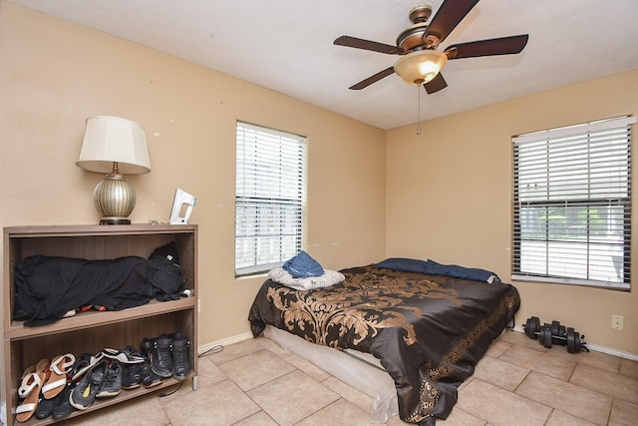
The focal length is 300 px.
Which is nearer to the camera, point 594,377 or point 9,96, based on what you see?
point 9,96

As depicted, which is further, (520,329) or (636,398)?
(520,329)

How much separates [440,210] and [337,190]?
1339 millimetres

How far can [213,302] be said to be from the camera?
2.61 m

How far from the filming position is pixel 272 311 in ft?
8.54

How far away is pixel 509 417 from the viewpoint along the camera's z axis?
1.72 m

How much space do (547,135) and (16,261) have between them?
4.30 meters

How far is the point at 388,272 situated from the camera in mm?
3451

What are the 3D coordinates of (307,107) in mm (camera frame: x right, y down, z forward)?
(-129, -1189, 3340)

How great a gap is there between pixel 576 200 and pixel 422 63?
235 cm

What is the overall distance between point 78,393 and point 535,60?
12.6 ft

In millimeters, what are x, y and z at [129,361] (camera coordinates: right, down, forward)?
(-1148, 898, 1794)

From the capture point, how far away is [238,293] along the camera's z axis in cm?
276

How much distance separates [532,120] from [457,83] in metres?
0.97

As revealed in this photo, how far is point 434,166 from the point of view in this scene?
3844mm

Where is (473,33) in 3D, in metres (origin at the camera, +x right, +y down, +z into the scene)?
(1.06, -1.24, 2.05)

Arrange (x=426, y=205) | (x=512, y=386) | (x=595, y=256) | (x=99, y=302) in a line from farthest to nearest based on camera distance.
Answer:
(x=426, y=205), (x=595, y=256), (x=512, y=386), (x=99, y=302)

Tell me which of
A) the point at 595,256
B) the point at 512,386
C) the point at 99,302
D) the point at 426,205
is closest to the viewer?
the point at 99,302

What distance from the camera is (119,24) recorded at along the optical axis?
2.00 m

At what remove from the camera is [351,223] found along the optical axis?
3832 mm

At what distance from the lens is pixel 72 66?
1965 mm

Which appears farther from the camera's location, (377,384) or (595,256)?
(595,256)

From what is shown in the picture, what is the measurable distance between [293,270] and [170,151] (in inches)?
56.6
